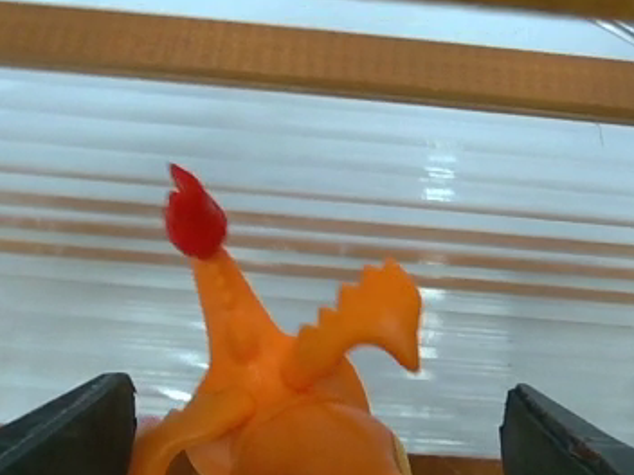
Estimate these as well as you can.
Of point [235, 9] and point [575, 155], the more distant from the viewpoint is point [235, 9].
A straight line from point [508, 335] to point [629, 276] would be 7.2 centimetres long.
Point [267, 294] appears at a camera distance of 33.4 centimetres.
The distance from the camera to point [525, 96] is 21.5 centimetres.
